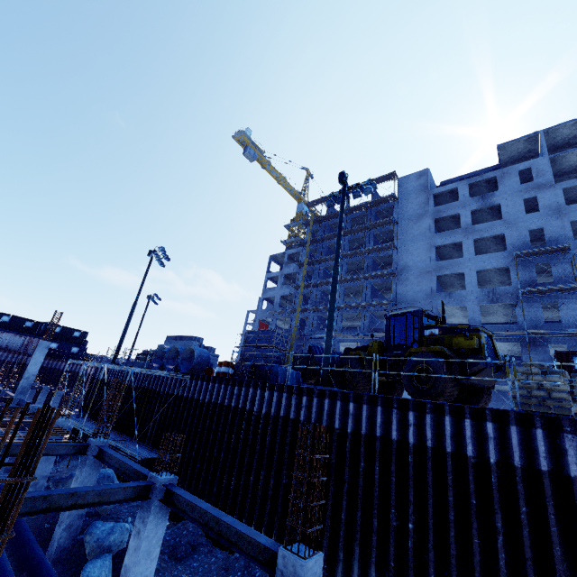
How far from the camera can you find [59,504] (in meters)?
6.59

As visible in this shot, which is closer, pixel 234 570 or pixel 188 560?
pixel 234 570

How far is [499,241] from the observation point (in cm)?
3344

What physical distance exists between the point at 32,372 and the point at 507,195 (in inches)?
1889

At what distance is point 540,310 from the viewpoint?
26.8 metres

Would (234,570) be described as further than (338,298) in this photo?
No

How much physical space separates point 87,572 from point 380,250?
38.4 meters

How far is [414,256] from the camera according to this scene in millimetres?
36594

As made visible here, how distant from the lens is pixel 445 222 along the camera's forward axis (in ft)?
124

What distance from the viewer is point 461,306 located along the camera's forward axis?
1227 inches

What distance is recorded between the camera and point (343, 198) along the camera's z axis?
604 inches

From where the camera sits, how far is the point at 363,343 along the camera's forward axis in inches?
1430

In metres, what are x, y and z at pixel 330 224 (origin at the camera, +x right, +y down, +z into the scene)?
(6.99, -10.75, 48.12)

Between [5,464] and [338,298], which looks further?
[338,298]

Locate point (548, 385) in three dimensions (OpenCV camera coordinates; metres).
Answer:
(7.25, 2.70, 8.04)

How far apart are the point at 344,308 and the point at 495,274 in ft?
58.4

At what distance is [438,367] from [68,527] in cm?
1452

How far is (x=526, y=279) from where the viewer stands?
93.2 ft

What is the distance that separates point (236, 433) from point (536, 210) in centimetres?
4052

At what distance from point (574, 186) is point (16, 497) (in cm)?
4273

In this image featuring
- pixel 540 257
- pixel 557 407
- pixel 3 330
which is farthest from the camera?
pixel 3 330

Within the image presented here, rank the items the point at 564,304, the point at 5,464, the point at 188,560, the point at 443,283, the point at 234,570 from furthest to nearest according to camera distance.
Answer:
the point at 443,283 > the point at 564,304 > the point at 188,560 > the point at 234,570 > the point at 5,464

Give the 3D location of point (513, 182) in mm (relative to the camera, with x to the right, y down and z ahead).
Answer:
(25462, -11991, 32656)
